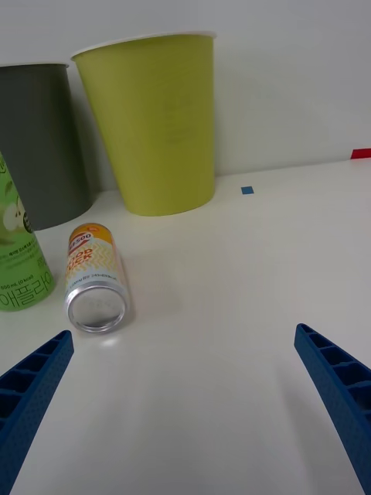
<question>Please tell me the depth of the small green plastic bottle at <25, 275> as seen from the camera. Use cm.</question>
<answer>Roughly 29 cm from the viewpoint.</answer>
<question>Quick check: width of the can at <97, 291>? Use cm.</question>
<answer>Best guess: 5 cm.</answer>
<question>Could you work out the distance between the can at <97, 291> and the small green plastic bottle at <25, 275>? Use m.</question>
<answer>Straight line: 0.10 m.</answer>
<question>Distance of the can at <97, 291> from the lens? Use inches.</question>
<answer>That's 9 in.</answer>
